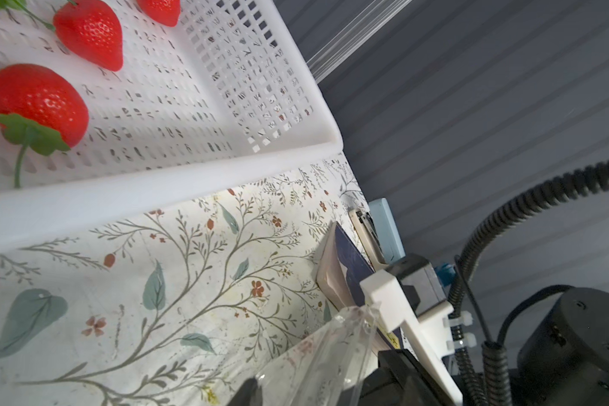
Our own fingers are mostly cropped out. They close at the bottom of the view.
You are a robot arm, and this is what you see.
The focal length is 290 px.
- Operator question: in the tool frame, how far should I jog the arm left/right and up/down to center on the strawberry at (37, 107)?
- 14.3 cm left and 7.4 cm up
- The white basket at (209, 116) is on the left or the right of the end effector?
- left
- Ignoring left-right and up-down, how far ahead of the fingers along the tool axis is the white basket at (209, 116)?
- 25.6 cm
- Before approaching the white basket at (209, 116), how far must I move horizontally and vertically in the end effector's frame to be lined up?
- 12.6 cm left and 4.9 cm up
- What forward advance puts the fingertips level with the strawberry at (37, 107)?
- 8.9 cm
